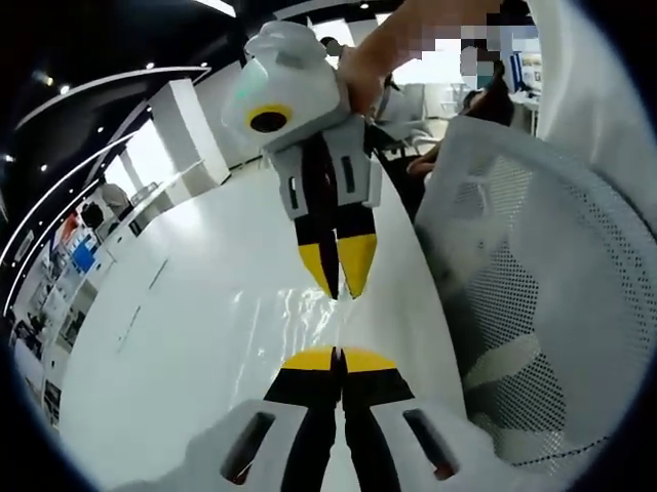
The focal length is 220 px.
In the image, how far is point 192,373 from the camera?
0.668 feet

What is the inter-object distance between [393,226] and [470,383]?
9.11 inches

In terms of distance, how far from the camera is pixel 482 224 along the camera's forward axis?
174 millimetres

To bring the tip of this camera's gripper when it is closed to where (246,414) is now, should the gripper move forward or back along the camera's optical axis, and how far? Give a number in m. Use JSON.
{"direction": "back", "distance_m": 0.078}

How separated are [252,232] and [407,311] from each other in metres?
0.33

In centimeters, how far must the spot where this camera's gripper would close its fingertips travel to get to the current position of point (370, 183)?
10.3

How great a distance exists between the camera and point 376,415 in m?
0.05

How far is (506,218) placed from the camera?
14.1cm

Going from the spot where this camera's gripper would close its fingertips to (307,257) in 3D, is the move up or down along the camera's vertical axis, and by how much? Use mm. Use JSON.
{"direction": "up", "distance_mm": 42}

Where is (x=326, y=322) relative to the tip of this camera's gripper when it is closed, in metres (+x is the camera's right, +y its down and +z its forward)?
(-0.006, 0.030, 0.099)

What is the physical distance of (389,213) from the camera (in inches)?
13.05

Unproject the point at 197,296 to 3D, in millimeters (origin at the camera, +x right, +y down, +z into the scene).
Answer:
(-236, 85, 313)

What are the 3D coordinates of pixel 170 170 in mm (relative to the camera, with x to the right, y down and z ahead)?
(-3550, -1659, 3497)

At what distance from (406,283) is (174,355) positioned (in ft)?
1.13

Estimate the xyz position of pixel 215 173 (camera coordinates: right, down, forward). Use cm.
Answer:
(-244.5, -150.0, 377.2)

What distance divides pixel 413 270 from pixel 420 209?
0.364 feet

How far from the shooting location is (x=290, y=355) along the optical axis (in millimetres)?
204

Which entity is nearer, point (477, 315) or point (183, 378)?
point (477, 315)

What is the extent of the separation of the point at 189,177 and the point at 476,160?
4.33 m

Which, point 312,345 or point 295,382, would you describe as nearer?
point 295,382

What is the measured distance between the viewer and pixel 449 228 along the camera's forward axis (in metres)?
0.23

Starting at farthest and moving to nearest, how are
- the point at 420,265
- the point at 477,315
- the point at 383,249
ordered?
the point at 383,249 → the point at 420,265 → the point at 477,315

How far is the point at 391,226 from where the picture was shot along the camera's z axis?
30.8 centimetres

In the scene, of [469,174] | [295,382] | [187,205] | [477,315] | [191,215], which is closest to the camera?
[295,382]

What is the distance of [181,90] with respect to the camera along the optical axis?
8.415 ft

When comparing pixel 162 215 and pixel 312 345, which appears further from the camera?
pixel 162 215

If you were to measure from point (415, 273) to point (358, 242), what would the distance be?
0.11 meters
